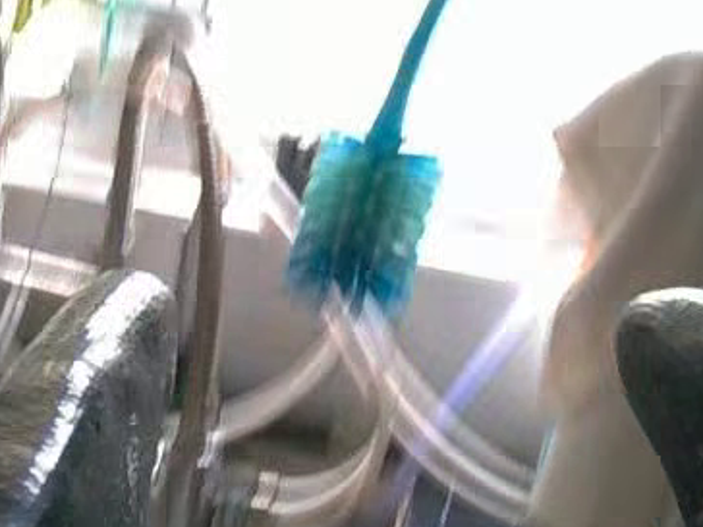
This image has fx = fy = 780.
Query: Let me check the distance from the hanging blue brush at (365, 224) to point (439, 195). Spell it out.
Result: thirty-four millimetres
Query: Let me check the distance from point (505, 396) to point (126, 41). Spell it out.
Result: three hundred thirty millimetres
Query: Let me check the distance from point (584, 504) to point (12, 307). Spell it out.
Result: three hundred thirty-nine millimetres
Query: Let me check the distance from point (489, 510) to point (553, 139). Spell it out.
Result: two hundred nine millimetres
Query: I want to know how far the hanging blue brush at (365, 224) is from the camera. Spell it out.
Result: three hundred thirty-two millimetres
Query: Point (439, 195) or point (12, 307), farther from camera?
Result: point (12, 307)
